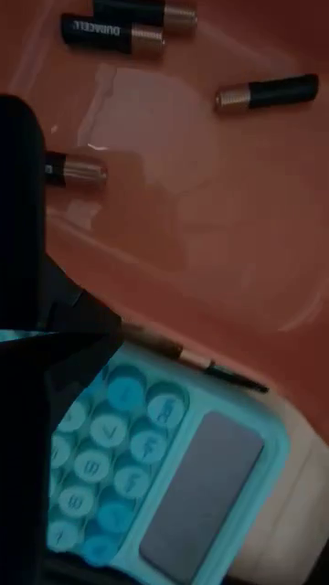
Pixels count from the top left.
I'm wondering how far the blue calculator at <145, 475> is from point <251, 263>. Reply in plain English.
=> Roughly 11.1 centimeters.
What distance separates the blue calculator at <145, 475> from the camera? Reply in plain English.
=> 13.5 centimeters or so.
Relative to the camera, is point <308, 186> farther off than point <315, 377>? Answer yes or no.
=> yes
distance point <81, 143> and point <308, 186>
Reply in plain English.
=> Just about 10.8 centimeters.
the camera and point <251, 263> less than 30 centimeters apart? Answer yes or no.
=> yes
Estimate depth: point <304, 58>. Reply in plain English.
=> Somewhere near 13.1 centimeters.
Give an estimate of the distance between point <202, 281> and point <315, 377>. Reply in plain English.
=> 6.4 centimeters or so.
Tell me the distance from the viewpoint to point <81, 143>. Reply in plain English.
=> I'd estimate 13.8 centimeters.
